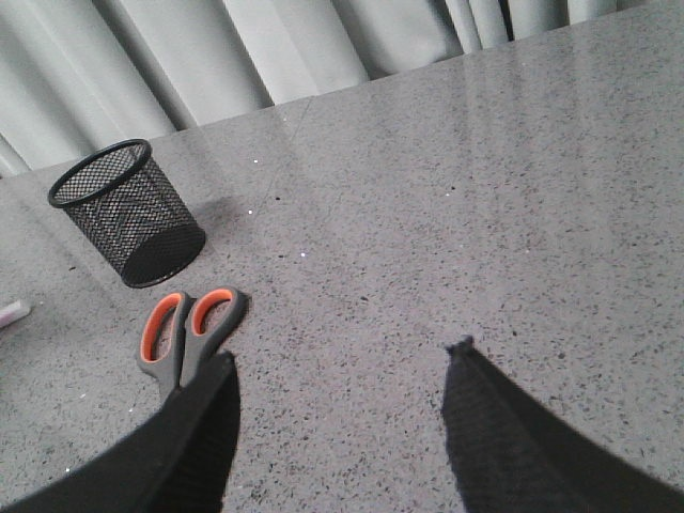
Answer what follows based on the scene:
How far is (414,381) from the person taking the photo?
28.2 centimetres

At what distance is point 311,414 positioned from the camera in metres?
0.290

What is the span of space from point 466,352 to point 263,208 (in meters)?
0.394

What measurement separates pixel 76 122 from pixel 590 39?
0.696 meters

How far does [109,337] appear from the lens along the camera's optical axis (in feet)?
1.365

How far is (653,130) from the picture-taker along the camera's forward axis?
36.9cm

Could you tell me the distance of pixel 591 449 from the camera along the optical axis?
0.074m

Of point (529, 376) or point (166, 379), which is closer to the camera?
point (529, 376)

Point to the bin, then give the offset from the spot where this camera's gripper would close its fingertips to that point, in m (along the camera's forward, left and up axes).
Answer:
(126, 212), offset (0.302, 0.175, 0.058)

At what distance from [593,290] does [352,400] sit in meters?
0.144

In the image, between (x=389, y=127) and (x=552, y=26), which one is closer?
(x=389, y=127)

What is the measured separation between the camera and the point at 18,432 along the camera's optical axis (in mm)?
367

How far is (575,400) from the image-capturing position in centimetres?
24.3

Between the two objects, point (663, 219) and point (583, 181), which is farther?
point (583, 181)

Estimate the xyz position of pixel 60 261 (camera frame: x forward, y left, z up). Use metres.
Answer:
(0.554, 0.300, -0.017)

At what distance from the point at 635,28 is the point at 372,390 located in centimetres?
42.9

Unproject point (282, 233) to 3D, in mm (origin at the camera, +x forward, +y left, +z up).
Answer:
(440, 54, 10)

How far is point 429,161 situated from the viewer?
1.457 ft
